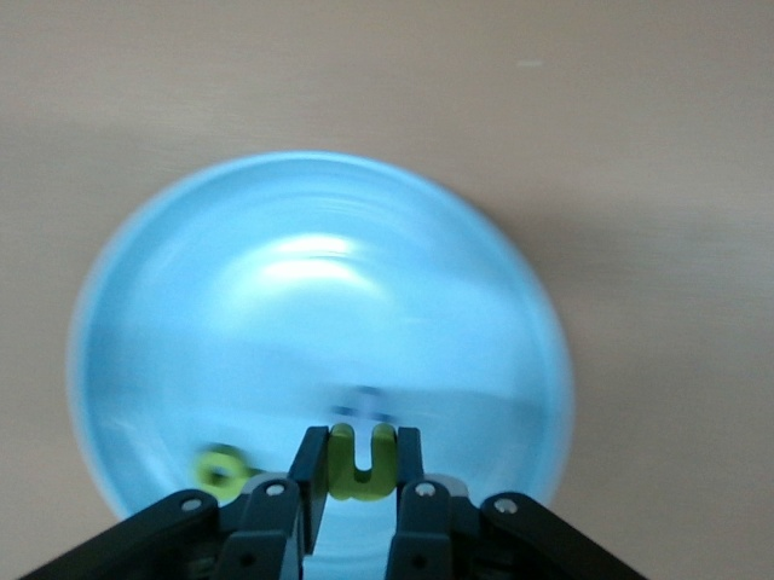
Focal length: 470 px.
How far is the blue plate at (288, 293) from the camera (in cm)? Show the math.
True size: about 20.1 cm
Edges: (72, 338), (556, 321)
Size in the image = sqrt((556 - 72)^2 + (338 - 321)^2) = 484 px
Depth = focal length * true size / size in the image = 470 * 20.1 / 484 = 19.5 cm
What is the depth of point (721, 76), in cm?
18.0
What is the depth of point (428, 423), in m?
0.21
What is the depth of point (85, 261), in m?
0.21
